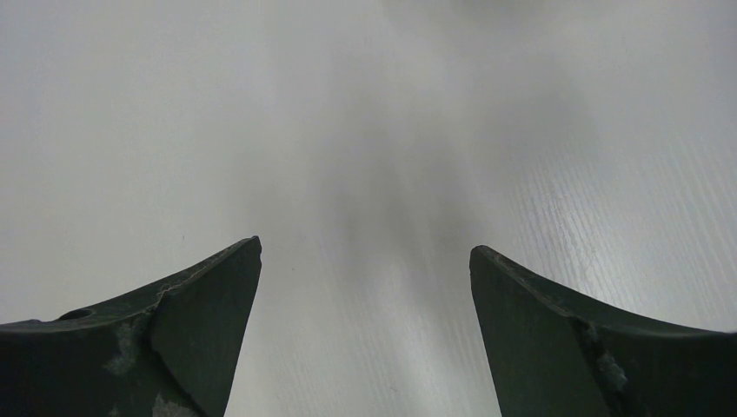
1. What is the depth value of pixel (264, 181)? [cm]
26.2
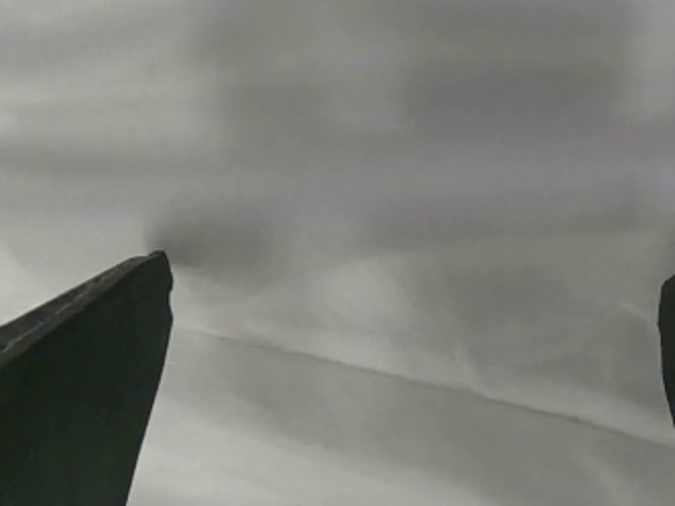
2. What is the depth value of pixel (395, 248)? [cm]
17.2
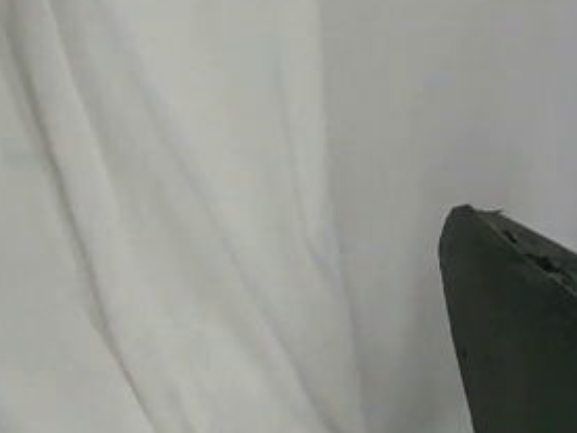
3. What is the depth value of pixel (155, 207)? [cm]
29.5
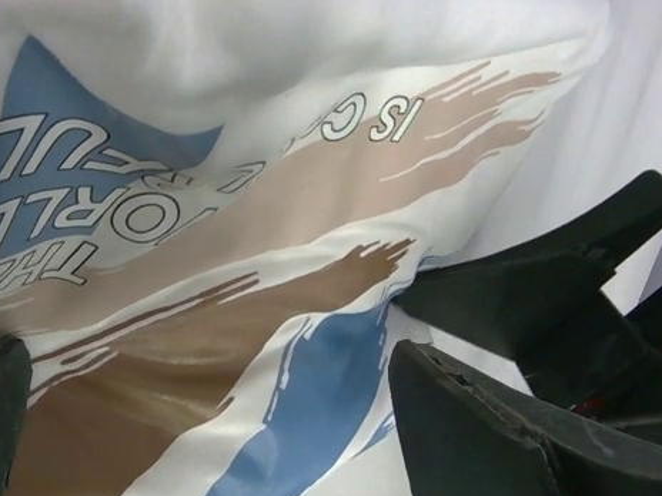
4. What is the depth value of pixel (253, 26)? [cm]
10.8
